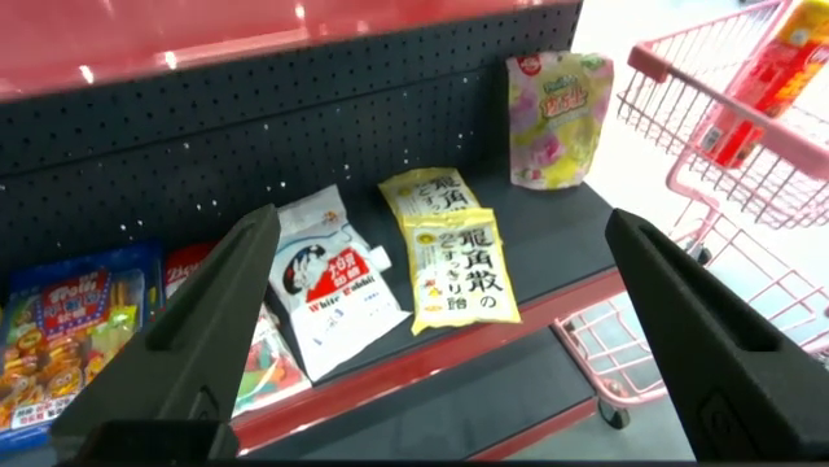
Report the longest visible dimension of the white snack bag at (334,296). -> Around 21.2 centimetres long.
Tell me the distance between the white snack bag at (334,296) and the yellow packet at (461,287). -> Close to 15.6 centimetres.
Width across the white snack bag at (334,296), please. -> It measures about 12.1 centimetres.
